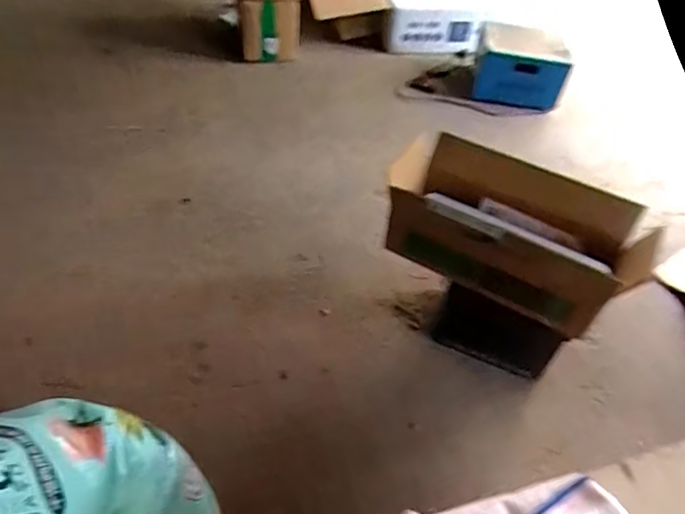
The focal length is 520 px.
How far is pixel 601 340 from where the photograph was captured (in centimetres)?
108.9

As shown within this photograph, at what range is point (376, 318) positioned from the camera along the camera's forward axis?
1.096m

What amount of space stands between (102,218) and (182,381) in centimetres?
55.7

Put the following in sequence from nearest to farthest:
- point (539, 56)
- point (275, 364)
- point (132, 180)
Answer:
point (275, 364)
point (132, 180)
point (539, 56)

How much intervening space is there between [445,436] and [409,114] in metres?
0.905

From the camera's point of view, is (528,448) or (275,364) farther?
(275,364)

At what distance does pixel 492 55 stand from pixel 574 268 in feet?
2.790

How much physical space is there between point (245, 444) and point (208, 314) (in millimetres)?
286

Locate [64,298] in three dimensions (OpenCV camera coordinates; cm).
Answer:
(-64.0, 9.6, 120.2)

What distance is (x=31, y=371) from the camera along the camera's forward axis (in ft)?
3.208

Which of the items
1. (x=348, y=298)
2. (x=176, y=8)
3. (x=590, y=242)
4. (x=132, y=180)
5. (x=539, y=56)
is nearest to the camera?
(x=590, y=242)

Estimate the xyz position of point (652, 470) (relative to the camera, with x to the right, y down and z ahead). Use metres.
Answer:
(0.283, 0.194, 0.477)

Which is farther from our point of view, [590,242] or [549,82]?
[549,82]

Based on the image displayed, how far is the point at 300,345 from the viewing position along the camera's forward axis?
3.465 ft

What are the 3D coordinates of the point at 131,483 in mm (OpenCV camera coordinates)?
(-265, 284, 655)

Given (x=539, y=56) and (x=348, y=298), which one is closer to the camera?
(x=348, y=298)

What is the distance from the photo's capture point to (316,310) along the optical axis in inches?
43.62

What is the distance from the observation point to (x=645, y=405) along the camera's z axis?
1.000 m

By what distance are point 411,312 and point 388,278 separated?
0.097 m

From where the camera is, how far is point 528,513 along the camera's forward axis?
0.438 metres

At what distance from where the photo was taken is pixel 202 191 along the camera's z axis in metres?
1.262

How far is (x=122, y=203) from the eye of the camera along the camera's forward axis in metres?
1.294

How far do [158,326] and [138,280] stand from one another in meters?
0.191
